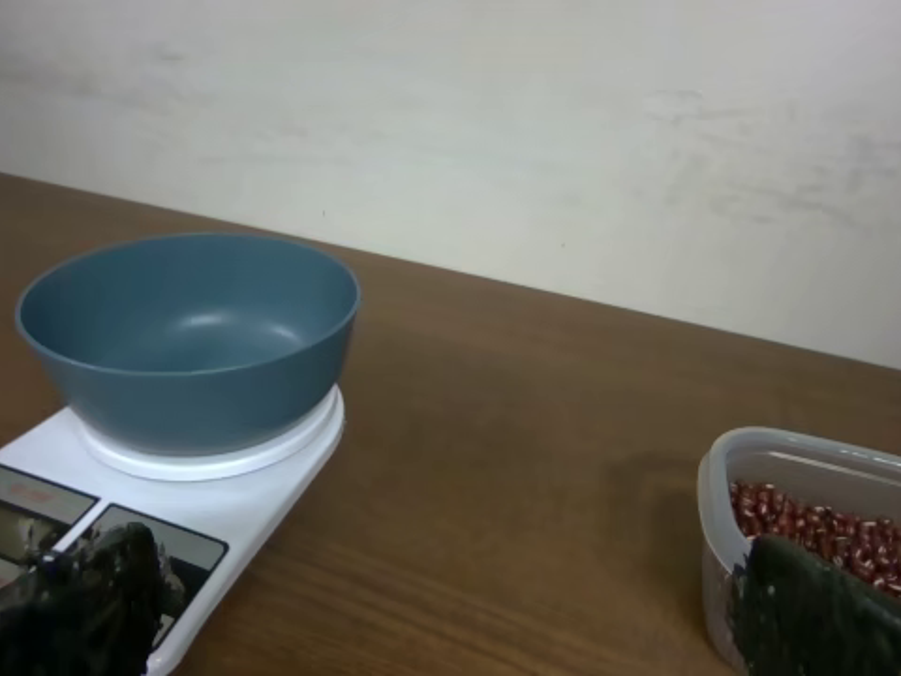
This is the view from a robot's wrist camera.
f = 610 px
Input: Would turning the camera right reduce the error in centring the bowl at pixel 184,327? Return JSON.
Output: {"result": "no"}
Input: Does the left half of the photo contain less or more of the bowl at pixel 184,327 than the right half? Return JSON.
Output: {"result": "more"}
